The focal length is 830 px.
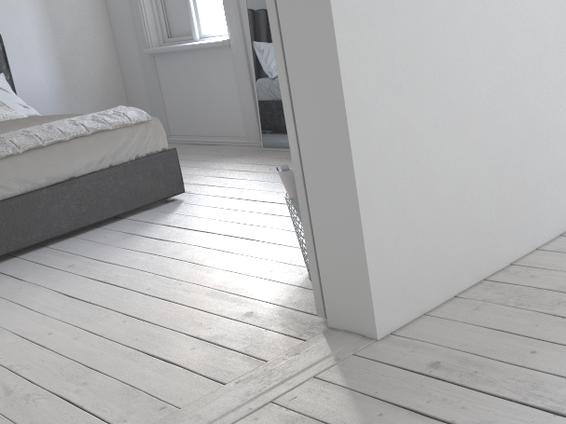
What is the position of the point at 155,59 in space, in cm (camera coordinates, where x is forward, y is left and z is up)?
(714, 109, 131)

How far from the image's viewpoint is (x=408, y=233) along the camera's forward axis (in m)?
2.70

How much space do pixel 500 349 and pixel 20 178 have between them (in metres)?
2.84

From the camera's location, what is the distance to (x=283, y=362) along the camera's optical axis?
260cm

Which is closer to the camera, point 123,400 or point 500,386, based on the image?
point 500,386

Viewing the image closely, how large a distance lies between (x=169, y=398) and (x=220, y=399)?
7.0 inches

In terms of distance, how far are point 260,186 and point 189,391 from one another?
264cm

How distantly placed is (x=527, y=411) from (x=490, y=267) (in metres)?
1.00

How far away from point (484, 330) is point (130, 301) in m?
1.51

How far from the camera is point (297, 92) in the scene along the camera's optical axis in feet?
8.49

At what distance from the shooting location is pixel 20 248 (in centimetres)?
439

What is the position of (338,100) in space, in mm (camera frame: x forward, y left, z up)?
(2469, -162, 329)

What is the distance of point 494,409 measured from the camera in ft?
6.97

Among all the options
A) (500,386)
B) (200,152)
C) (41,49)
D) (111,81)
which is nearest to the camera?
(500,386)

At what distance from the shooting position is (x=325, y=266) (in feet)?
8.96

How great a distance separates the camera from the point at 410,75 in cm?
264

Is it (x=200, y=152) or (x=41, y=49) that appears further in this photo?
(x=41, y=49)

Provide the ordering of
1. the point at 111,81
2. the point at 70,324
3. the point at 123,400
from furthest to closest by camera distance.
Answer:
the point at 111,81 > the point at 70,324 > the point at 123,400

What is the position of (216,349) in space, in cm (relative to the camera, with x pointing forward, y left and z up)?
(278, 22, -47)

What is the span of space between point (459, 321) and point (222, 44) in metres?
4.08

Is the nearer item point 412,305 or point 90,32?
point 412,305

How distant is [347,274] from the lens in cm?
266

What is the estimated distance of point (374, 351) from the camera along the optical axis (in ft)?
8.43
